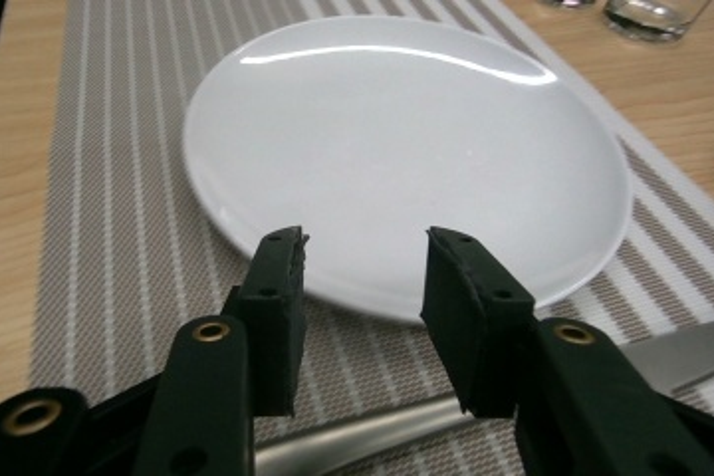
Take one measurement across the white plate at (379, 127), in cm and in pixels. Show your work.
Physical span ≈ 19.2 cm
Opposite edges: (184, 129), (629, 210)
Span in pixels = √((629 − 184)² + (210 − 129)²) = 452 px
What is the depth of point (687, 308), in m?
0.173
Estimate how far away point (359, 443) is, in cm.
13.3
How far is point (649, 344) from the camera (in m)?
0.160
